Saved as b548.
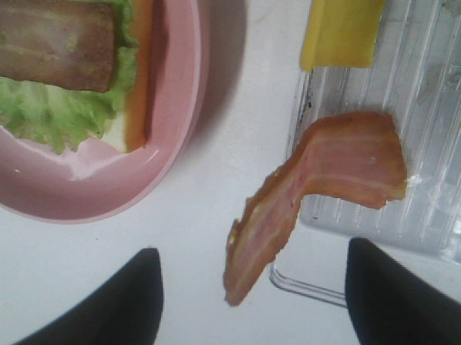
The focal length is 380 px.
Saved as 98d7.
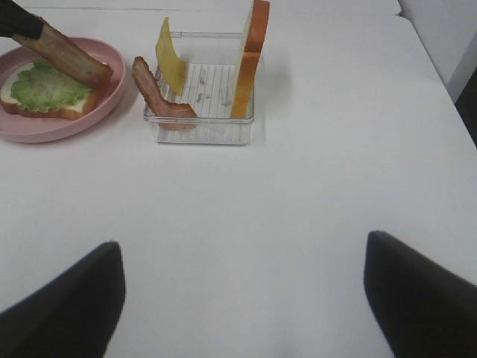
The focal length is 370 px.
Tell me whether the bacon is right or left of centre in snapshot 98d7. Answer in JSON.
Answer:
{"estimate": "left"}
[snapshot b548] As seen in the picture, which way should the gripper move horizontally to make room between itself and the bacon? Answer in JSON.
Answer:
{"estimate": "left"}
